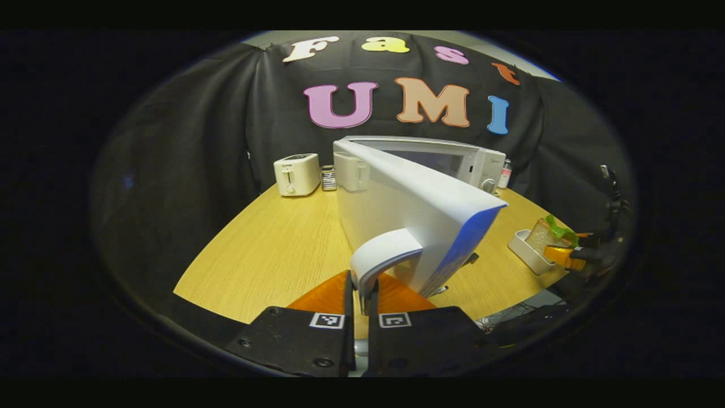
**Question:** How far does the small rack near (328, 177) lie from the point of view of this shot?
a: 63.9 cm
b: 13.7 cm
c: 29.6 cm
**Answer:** a

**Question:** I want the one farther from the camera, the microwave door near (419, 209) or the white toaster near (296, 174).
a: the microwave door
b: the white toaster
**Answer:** b

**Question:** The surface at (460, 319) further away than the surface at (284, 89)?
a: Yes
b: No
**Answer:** b

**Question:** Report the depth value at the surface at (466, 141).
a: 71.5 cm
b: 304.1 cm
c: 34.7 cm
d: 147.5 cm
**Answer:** a

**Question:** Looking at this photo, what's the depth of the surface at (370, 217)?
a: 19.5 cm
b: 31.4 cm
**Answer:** a

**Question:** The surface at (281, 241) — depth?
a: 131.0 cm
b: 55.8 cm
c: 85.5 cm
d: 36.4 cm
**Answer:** d

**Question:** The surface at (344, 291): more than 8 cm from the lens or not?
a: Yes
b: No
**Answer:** a

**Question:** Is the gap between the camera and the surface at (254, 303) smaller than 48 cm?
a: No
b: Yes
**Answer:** b

